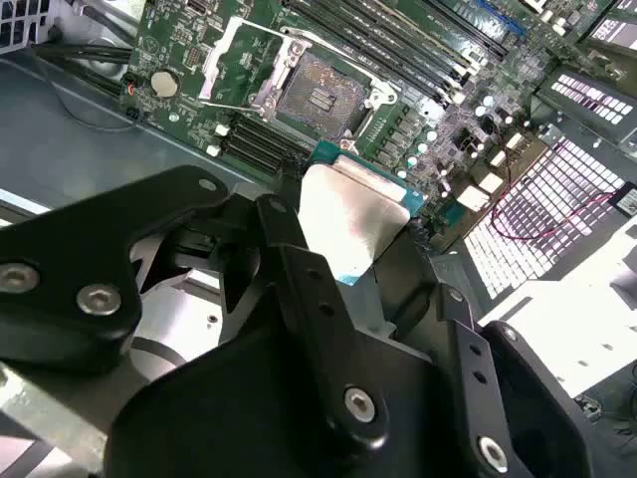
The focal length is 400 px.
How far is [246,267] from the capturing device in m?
0.109

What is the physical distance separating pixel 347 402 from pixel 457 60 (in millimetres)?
299

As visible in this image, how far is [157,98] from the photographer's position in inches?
12.50

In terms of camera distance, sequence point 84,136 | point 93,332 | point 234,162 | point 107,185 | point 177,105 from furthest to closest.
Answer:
point 234,162 → point 177,105 → point 84,136 → point 107,185 → point 93,332

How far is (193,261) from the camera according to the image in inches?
4.04

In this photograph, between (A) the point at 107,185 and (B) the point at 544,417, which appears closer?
(B) the point at 544,417

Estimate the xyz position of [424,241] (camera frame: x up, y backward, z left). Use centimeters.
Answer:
(-0.2, -14.6, -4.0)

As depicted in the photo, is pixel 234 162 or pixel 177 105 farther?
pixel 234 162

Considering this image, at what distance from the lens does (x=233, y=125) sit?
323 millimetres

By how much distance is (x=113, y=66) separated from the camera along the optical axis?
31.9cm

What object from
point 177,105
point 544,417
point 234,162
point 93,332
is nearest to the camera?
point 93,332

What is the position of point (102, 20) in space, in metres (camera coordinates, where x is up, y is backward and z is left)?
(0.165, -0.298, 0.164)

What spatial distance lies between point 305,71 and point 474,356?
263 millimetres

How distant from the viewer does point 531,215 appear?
28.5 cm

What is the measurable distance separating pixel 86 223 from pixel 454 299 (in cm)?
9.7

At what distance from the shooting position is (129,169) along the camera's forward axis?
0.280m

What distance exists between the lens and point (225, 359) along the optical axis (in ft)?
0.217

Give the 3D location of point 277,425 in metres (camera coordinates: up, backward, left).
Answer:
(-0.029, -0.060, 0.006)

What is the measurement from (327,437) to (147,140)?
1.028ft

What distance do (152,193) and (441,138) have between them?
29.1 centimetres

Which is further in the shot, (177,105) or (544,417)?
(177,105)

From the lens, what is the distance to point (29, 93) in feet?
0.929

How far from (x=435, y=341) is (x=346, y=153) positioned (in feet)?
0.227
